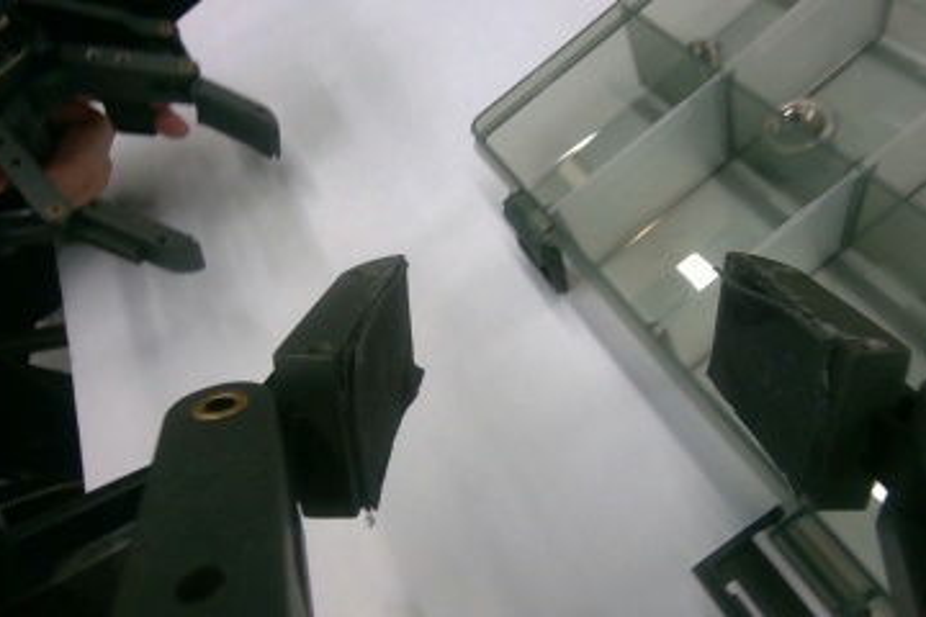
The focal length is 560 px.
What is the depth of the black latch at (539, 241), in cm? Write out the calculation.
Real span ≈ 3.8 cm
Opposite edges: (515, 191), (565, 292)
Span in pixels = √((565 − 515)² + (292 − 191)²) = 113 px
Distance = focal length × real span / span in pixels = 560 × 3.8 / 113 = 18.8 cm
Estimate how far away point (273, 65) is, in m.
0.327
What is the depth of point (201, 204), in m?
0.301
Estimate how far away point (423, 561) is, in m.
0.178
